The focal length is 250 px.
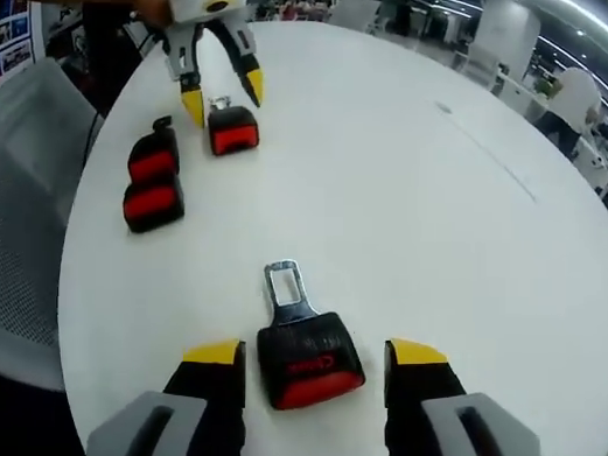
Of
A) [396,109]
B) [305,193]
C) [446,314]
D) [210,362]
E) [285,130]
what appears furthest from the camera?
[396,109]

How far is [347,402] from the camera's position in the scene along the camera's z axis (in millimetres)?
120

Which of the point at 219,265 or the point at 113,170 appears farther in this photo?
the point at 113,170

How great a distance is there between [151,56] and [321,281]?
120.5 cm

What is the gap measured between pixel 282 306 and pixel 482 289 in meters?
0.179

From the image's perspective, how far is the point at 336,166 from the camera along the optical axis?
266 mm

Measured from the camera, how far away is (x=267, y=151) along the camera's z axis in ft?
0.899

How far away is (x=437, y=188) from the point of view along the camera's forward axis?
0.867ft

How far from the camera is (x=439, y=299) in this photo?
0.171 meters

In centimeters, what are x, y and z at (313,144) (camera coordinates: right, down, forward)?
(1.1, -10.3, 29.0)

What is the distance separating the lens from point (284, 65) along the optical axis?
486 millimetres

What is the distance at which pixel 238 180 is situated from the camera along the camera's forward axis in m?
0.238

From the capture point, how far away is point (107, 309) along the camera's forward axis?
139 mm

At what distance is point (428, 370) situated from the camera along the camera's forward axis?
0.242 ft

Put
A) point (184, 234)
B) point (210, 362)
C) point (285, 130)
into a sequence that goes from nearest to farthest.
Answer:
point (210, 362), point (184, 234), point (285, 130)

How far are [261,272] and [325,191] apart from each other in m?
0.104

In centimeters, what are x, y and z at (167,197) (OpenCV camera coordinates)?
(-11.0, -2.6, 17.7)

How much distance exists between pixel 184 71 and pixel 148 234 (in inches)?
6.91

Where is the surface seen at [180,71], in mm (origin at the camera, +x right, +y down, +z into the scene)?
(-133, -171, 204)

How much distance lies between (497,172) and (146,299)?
1.706 feet

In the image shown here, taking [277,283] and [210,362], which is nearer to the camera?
[210,362]

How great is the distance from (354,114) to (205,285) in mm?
325

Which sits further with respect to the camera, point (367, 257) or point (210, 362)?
point (367, 257)
